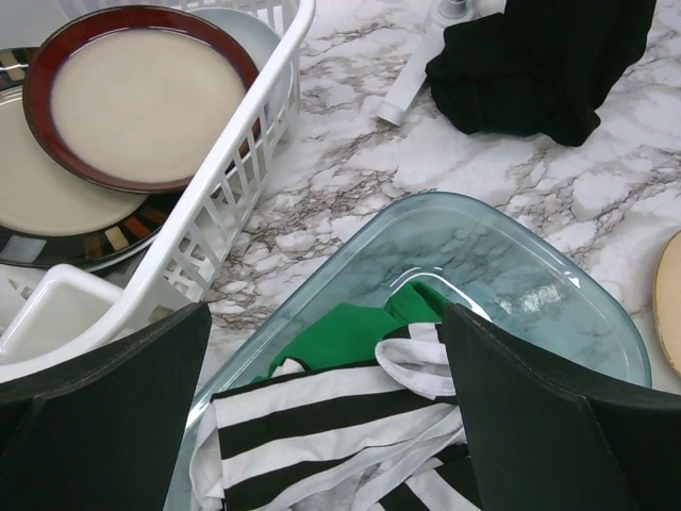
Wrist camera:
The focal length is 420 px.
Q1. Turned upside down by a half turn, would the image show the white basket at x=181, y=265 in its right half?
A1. Yes

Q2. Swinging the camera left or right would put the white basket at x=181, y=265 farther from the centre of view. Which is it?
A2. Right

